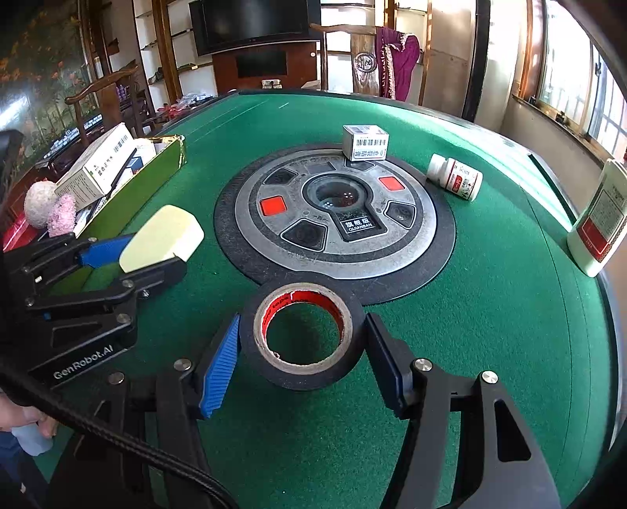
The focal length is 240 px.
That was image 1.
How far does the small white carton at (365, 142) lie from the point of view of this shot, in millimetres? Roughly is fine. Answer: roughly 243 mm
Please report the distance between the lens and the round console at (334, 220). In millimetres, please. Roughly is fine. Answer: roughly 200 mm
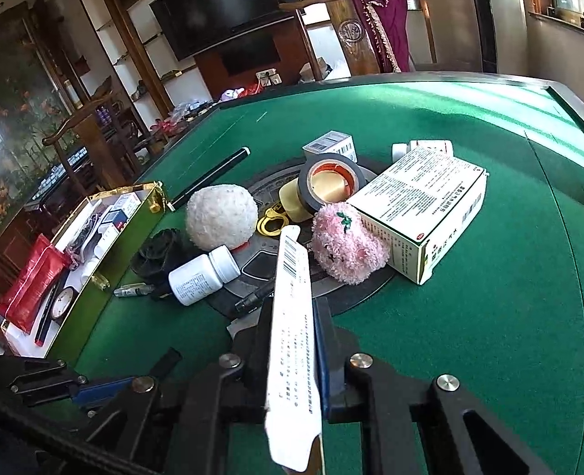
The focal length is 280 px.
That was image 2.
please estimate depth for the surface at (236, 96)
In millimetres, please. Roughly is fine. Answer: roughly 2156 mm
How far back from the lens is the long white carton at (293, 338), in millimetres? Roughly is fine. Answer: roughly 87 mm
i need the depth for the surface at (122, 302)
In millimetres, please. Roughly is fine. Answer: roughly 275 mm
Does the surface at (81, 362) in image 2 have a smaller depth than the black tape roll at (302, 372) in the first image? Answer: nope
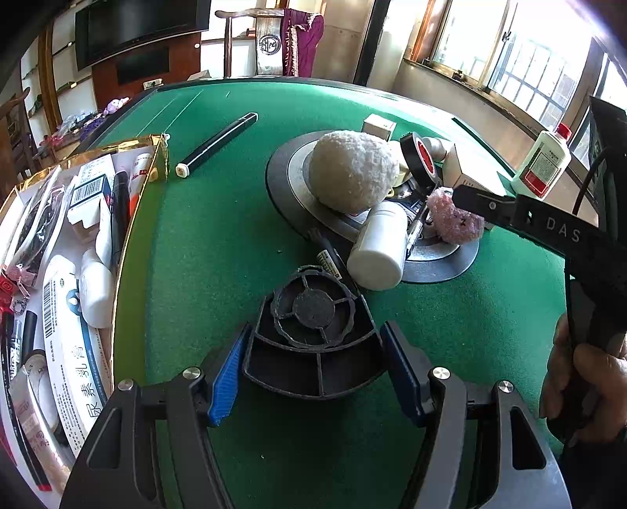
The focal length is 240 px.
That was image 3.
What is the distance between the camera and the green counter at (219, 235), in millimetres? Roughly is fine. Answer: roughly 159 mm
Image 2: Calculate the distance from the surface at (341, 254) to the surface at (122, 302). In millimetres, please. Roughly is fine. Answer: roughly 251 mm
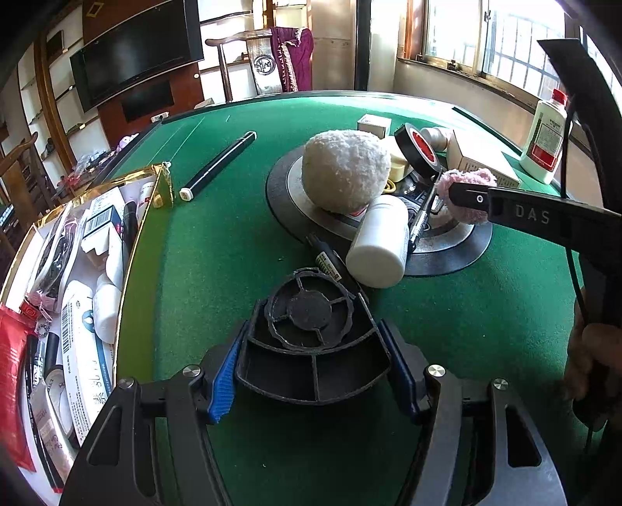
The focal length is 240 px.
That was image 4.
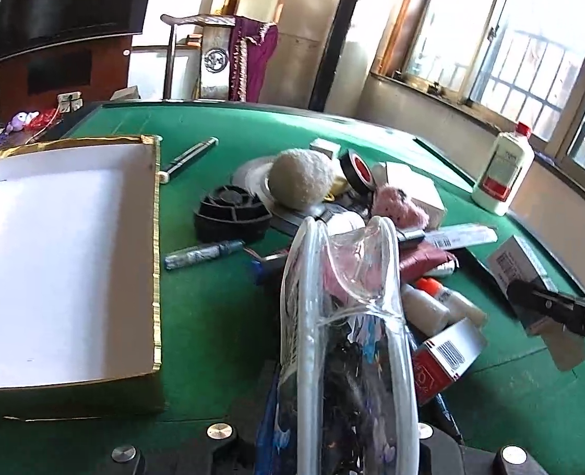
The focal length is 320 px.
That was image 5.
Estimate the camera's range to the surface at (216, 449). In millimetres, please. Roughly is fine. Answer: roughly 66 mm
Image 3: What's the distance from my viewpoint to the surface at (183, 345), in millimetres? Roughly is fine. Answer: roughly 114 mm
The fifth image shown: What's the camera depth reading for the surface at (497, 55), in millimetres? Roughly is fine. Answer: roughly 1289 mm
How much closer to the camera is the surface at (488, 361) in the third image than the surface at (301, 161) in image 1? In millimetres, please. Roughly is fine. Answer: 133 mm
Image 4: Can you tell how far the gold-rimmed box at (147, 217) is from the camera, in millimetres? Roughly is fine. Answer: roughly 136 mm
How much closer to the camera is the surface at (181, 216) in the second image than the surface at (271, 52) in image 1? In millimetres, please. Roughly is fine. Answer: 1180 mm
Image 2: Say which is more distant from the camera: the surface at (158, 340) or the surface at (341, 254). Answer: the surface at (158, 340)
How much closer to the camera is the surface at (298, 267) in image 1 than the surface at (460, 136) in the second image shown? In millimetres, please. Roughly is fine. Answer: 118 mm
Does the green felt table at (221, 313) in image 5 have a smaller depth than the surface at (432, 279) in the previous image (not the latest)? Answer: nope
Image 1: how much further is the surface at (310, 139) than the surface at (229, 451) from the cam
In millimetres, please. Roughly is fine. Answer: roughly 214 mm
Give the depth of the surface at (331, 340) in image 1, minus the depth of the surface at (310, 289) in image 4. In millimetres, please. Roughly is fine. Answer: 21 mm
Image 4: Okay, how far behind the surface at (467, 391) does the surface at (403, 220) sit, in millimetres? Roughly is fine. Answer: roughly 78 mm
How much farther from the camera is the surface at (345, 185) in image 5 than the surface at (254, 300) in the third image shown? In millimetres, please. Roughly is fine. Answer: 255 mm
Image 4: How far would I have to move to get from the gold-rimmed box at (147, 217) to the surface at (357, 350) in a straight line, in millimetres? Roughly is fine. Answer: roughly 156 mm
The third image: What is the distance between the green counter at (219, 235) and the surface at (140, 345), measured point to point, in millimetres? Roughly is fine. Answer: roughly 92 mm
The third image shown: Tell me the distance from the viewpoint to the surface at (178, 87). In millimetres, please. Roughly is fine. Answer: roughly 371 mm
